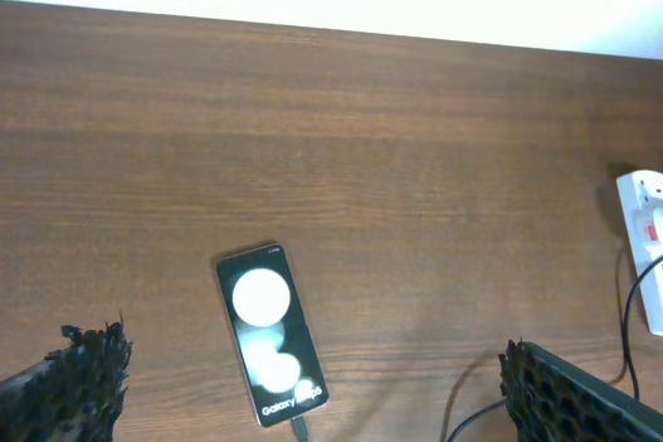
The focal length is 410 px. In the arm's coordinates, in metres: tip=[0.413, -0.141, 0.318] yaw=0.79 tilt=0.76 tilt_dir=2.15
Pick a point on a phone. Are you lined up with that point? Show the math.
Phone: pixel (262, 301)
Where the gripper would land, going straight down: (254, 341)
Gap right in the picture ~ 0.006 m
Gap up in the picture ~ 0.038 m
Picture right, in the arm's axes = (cos(yaw), sin(yaw)) = (cos(0.79), sin(0.79)) = (0.704, 0.710)
Picture up, in the arm's axes = (-sin(yaw), cos(yaw)) = (-0.710, 0.704)
Move = gap right * picture right + gap up * picture up = 0.006 * (0.704, 0.710) + 0.038 * (-0.710, 0.704) = (-0.023, 0.031) m
New position = tip + move = (0.413, -0.141) + (-0.023, 0.031) = (0.390, -0.110) m
Distance to move = sqrt((-0.023)**2 + 0.031**2) = 0.039 m
Lined up (within 0.02 m)? 0.039 >= 0.02, so no
